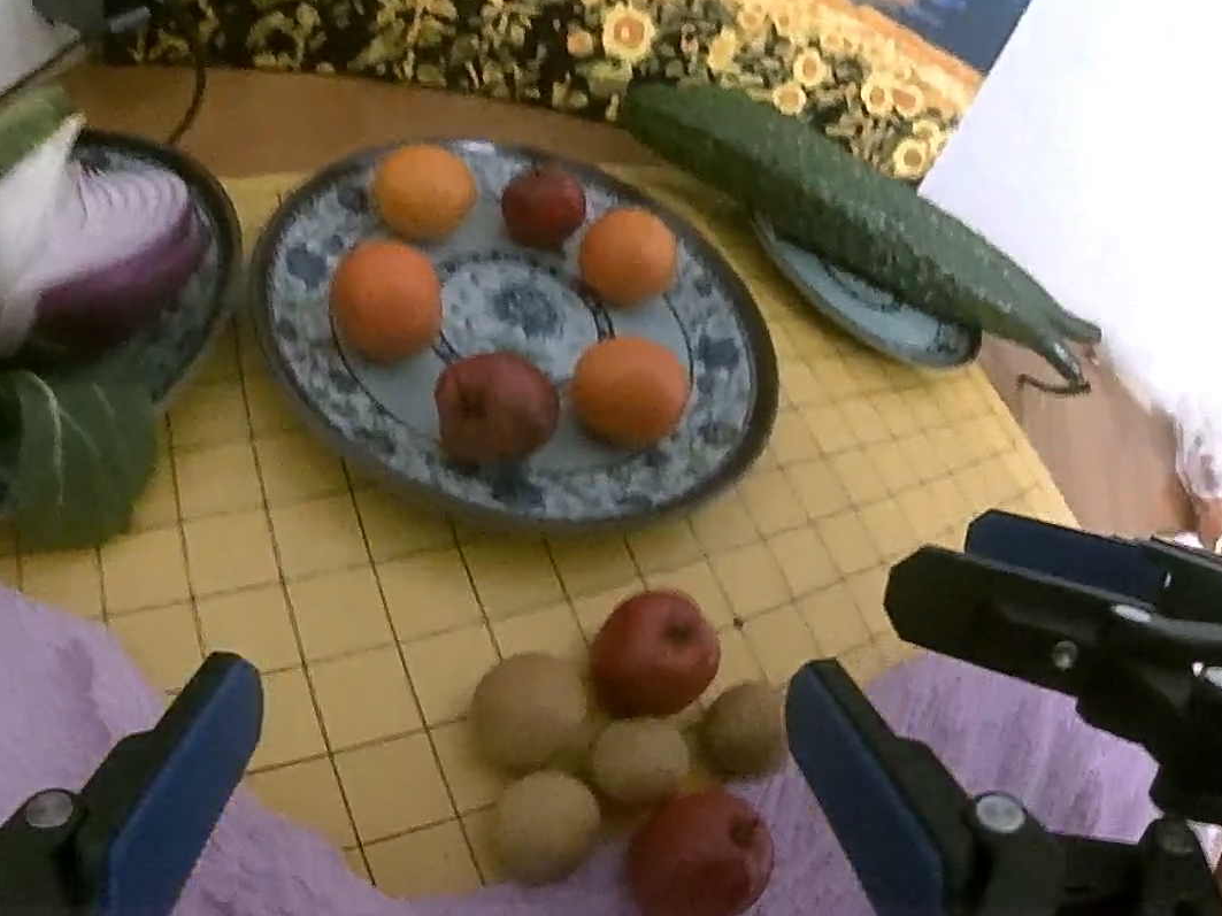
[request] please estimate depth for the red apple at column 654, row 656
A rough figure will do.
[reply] 15 cm
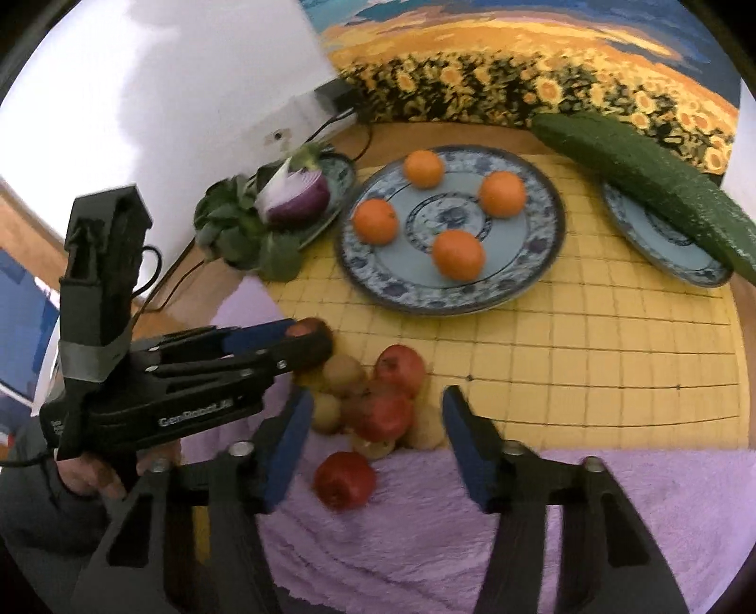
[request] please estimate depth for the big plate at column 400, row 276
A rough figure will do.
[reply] 20 cm
